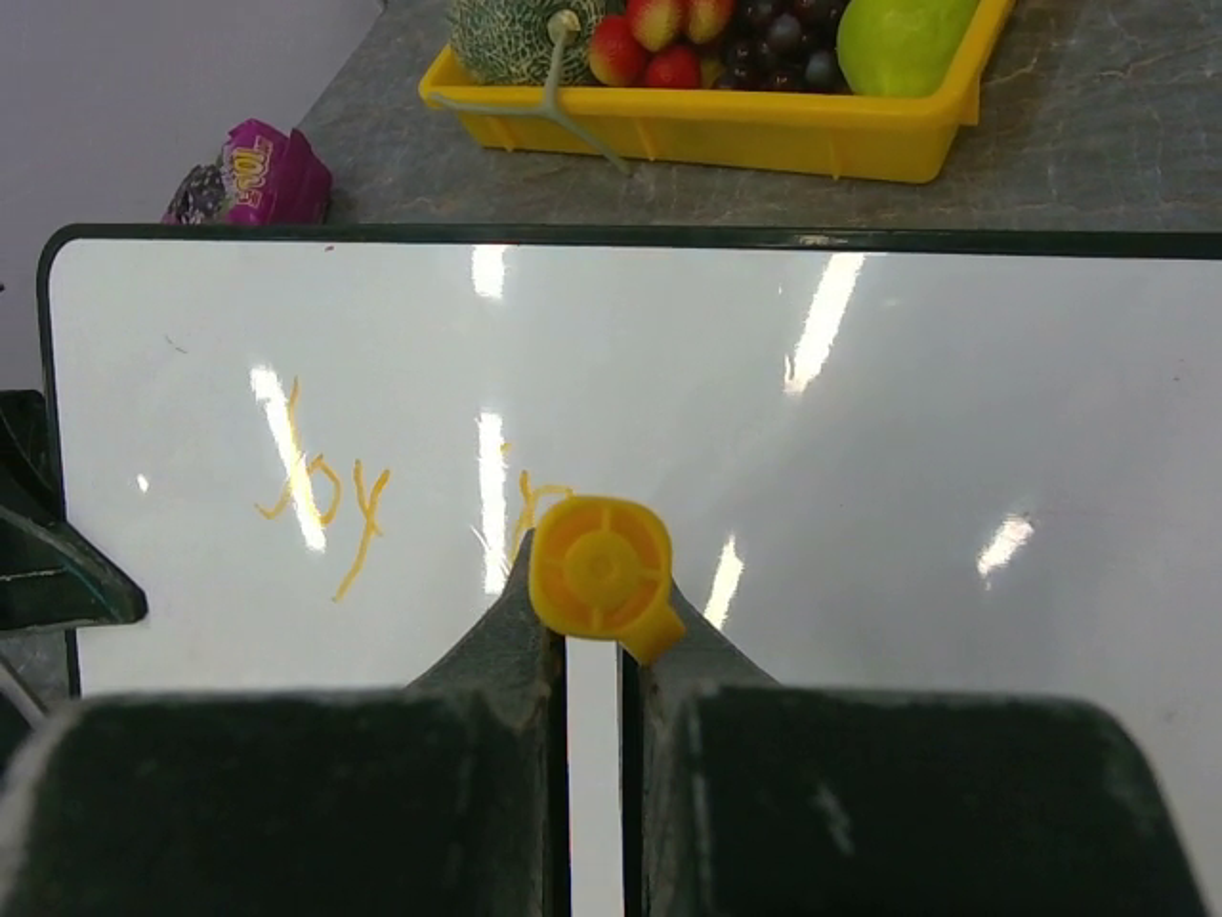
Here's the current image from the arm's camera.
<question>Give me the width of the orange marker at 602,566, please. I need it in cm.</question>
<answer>1.6</answer>
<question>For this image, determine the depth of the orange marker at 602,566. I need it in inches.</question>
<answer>3.3</answer>
